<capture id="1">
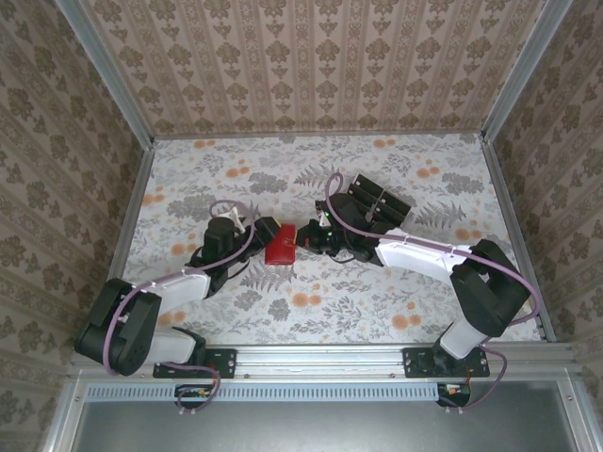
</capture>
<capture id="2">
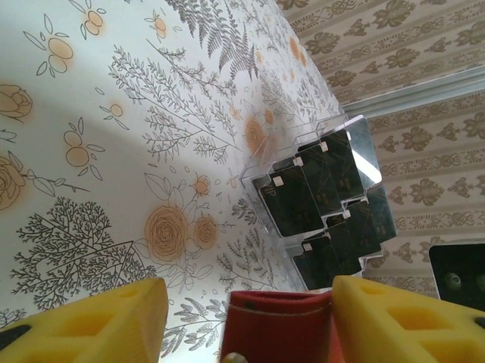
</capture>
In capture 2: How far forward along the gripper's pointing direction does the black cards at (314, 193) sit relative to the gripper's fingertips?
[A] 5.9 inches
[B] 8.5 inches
B
